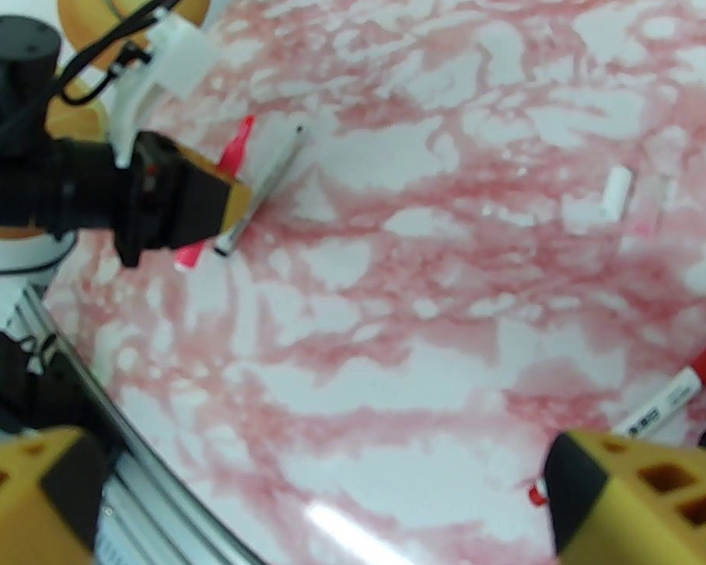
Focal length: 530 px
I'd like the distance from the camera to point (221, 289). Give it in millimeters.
It's 442 mm away.
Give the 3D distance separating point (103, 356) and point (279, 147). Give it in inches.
Looks like 11.3 in.
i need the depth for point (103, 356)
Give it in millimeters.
Close to 501 mm.
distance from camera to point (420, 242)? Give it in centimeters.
Somewhere near 35.5 cm.
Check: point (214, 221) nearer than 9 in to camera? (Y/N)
N
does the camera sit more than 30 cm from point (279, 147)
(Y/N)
Y
